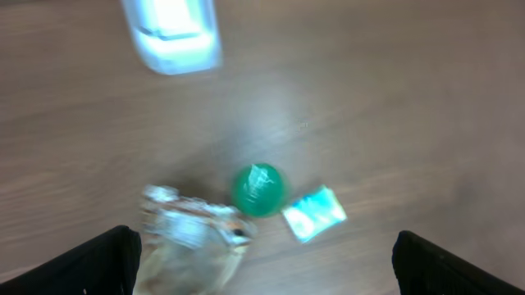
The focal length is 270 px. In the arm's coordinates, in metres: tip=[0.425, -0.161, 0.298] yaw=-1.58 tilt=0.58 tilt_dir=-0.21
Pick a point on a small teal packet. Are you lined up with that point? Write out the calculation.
Small teal packet: pixel (316, 212)
Where the gripper would land: (237, 196)
Gap right in the image ~ 0.114 m
Gap up in the image ~ -0.027 m
Image right, in the arm's axes = (cos(yaw), sin(yaw)) = (cos(-1.58), sin(-1.58)) = (-0.009, -1.000)
Image up, in the arm's axes = (-sin(yaw), cos(yaw)) = (1.000, -0.009)
Move = gap right * image right + gap up * image up = 0.114 * (-0.009, -1.000) + (-0.027) * (1.000, -0.009) = (-0.028, -0.114) m
Goal = tip + move = (0.425, -0.161) + (-0.028, -0.114) = (0.397, -0.275) m
Length of the move = sqrt((-0.028)**2 + (-0.114)**2) = 0.117 m
Lined up (within 0.02 m)? 0.117 >= 0.02, so no
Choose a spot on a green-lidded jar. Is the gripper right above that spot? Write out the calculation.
Green-lidded jar: pixel (259, 189)
Where the gripper would land: (237, 196)
Gap right in the image ~ 0.026 m
Gap up in the image ~ 0.008 m
Image right, in the arm's axes = (cos(yaw), sin(yaw)) = (cos(-1.58), sin(-1.58)) = (-0.009, -1.000)
Image up, in the arm's axes = (-sin(yaw), cos(yaw)) = (1.000, -0.009)
Move = gap right * image right + gap up * image up = 0.026 * (-0.009, -1.000) + 0.008 * (1.000, -0.009) = (0.008, -0.026) m
Goal = tip + move = (0.425, -0.161) + (0.008, -0.026) = (0.433, -0.187) m
Length of the move = sqrt(0.008**2 + (-0.026)**2) = 0.027 m
Lined up (within 0.02 m)? 0.027 >= 0.02, so no
